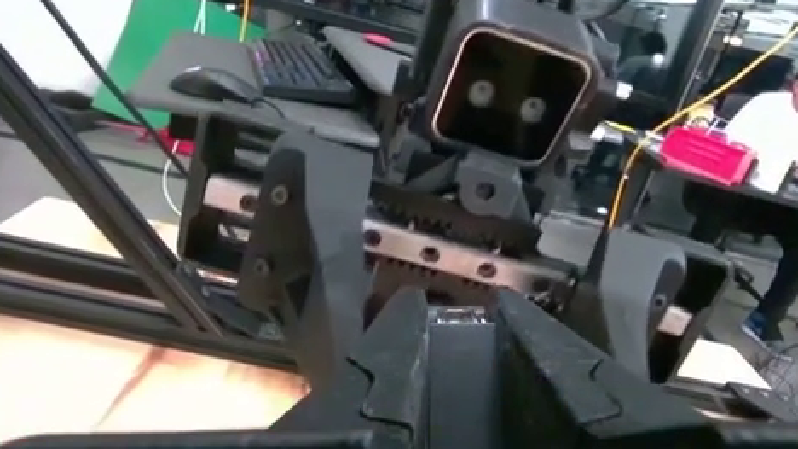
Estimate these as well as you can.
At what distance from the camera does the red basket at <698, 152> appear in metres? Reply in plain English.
That's 1.95 meters.

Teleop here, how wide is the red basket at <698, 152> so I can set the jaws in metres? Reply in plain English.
About 0.16 meters across.

